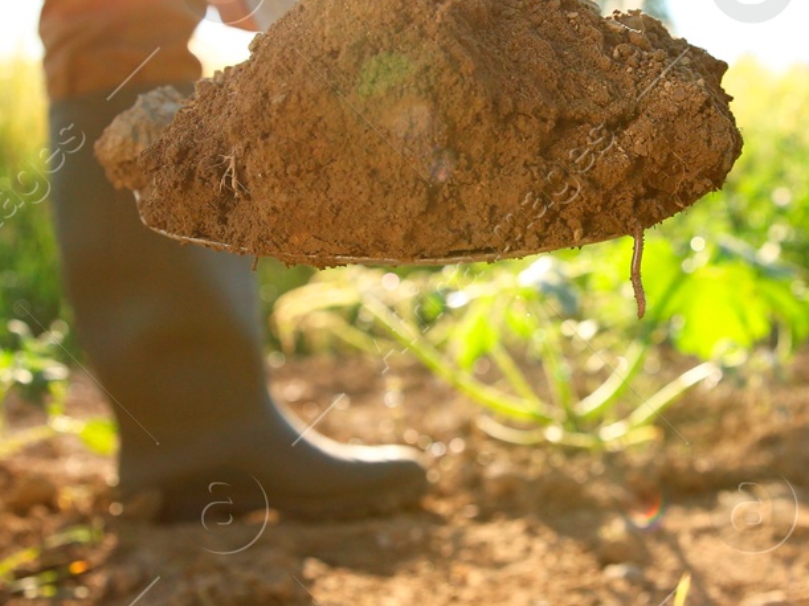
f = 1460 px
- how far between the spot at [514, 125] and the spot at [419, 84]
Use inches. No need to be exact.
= 2
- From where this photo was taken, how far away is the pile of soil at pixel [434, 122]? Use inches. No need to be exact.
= 24
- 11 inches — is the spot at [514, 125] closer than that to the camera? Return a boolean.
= False
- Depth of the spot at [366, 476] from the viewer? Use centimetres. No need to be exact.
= 103
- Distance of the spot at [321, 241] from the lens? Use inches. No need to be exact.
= 25
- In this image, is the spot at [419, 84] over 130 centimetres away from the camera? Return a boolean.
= False
